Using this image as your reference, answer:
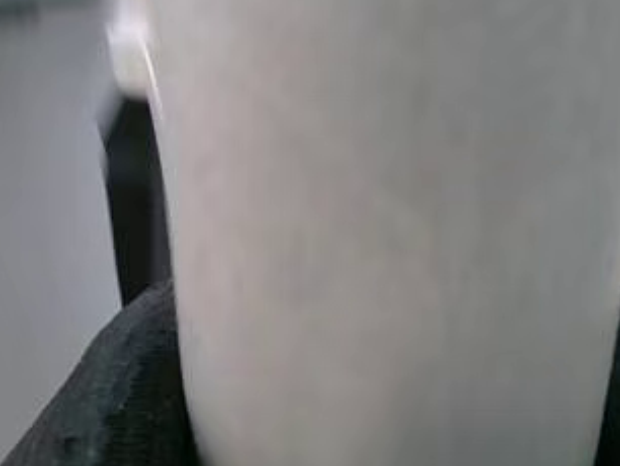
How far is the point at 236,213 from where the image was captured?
0.056m

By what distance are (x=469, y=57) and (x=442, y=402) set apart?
0.075 ft

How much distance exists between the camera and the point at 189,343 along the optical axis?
0.063 meters

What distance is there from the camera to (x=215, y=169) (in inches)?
2.20

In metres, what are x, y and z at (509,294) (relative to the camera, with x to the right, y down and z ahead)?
(0.013, 0.004, 0.054)

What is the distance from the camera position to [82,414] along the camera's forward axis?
0.212 ft

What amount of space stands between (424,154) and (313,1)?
0.039 ft

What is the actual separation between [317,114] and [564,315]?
0.022 metres

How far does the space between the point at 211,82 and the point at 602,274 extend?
0.030 meters

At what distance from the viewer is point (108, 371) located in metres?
0.069

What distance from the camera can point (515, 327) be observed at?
0.055 m

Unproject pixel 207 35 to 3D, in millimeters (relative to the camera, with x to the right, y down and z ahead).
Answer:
(-7, -13, 54)

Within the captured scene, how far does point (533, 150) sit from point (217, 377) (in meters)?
0.028

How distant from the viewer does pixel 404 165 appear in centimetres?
5.2

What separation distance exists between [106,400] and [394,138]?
32 mm

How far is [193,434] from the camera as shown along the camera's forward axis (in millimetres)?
68

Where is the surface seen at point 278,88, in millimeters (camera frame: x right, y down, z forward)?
(-2, -9, 53)

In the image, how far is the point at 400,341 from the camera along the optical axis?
0.054 meters
